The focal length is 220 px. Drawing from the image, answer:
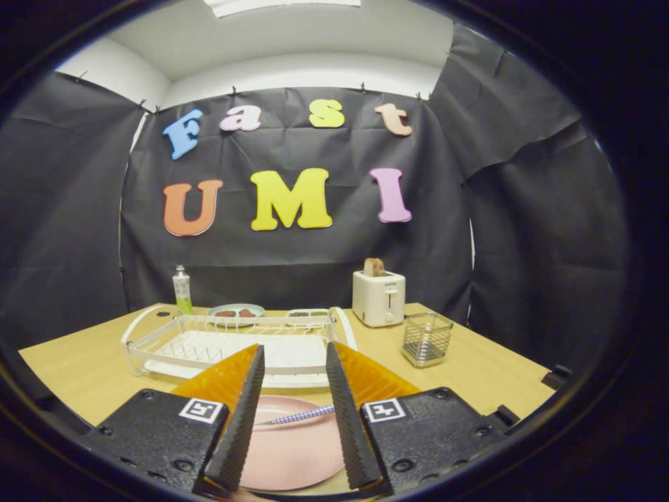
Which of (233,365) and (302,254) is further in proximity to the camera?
(302,254)

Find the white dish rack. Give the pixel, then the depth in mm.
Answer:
(236,344), 429 mm

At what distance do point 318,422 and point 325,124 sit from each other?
124.5cm

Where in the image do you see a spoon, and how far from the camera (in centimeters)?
[295, 417], 18.1 centimeters

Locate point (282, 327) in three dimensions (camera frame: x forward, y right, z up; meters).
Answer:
(0.579, -0.139, -0.244)

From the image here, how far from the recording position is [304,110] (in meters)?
0.95

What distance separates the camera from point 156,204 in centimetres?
79.8

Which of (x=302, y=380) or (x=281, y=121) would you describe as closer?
(x=302, y=380)

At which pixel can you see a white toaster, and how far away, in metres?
(378,298), 0.603 metres

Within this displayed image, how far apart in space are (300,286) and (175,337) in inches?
21.99

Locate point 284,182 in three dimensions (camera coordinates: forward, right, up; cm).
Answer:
(92.9, -21.0, 34.8)

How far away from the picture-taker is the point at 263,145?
35.95 inches

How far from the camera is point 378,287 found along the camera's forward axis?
0.60 meters

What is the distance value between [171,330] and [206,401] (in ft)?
1.92

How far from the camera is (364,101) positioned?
1.01 meters

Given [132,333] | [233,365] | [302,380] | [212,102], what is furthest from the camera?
[212,102]

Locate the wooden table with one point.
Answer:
(76, 369)

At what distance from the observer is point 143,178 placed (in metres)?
0.76

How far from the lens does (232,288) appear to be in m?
0.86

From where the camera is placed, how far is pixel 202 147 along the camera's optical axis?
85.6 centimetres

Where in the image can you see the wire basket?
(426, 339)

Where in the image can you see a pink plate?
(292, 446)

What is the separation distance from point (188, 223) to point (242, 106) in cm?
79.3
